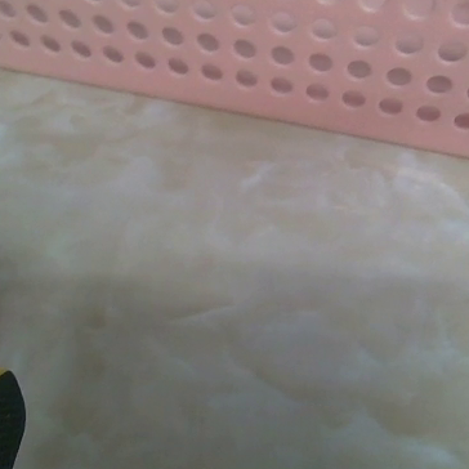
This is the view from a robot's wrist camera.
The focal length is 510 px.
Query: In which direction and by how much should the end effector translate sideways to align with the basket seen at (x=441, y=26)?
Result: right: 54 millimetres
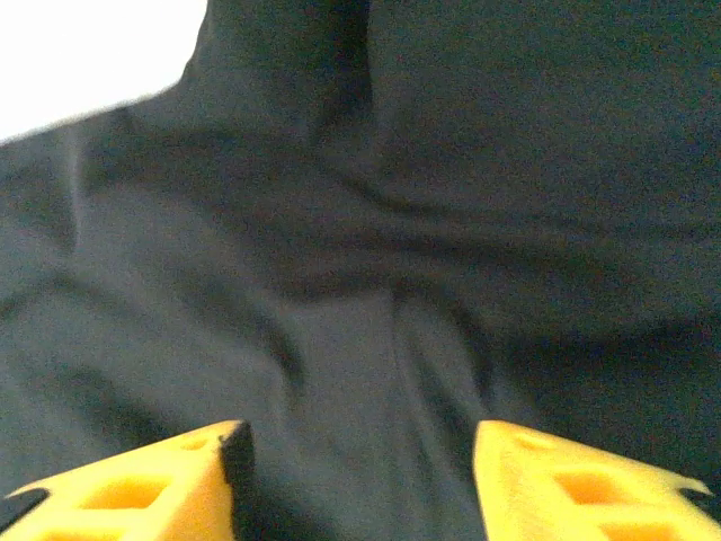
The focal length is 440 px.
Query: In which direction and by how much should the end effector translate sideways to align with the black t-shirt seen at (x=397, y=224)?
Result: right: 9 millimetres
